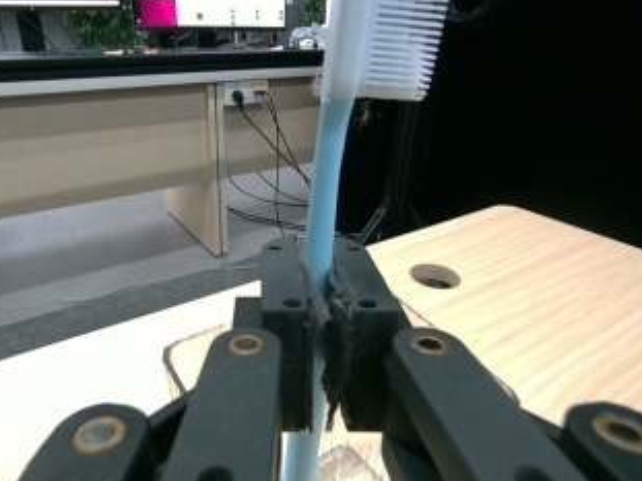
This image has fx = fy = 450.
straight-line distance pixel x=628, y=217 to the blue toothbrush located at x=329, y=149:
1081 mm
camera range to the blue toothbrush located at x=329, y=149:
88 mm
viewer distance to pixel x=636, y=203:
958 mm
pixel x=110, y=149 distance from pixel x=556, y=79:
1201 mm
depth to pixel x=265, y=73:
1119 mm
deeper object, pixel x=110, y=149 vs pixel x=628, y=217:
pixel x=110, y=149
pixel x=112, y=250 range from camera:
1756 mm
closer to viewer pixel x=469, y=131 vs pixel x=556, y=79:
pixel x=556, y=79
